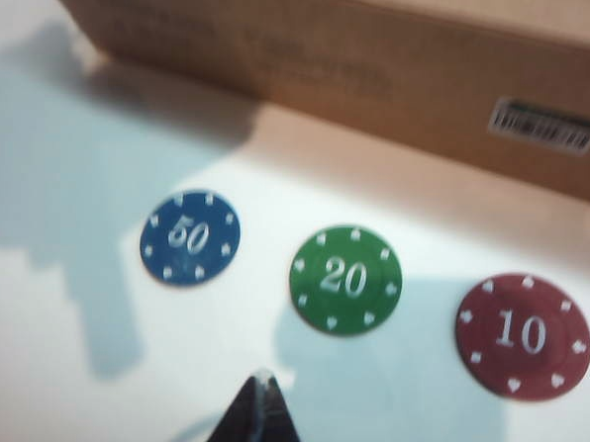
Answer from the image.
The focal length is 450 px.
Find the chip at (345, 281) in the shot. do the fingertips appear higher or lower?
Lower
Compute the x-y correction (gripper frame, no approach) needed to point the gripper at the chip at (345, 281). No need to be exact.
0.02 m to the right, then 0.02 m down
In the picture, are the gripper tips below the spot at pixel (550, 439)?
No
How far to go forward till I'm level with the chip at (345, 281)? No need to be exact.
Approx. 0.06 m
